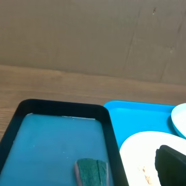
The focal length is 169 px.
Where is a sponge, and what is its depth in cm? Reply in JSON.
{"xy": [91, 170], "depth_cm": 24.3}
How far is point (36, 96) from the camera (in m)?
0.45
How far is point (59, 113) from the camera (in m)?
0.38
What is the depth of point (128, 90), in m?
0.54
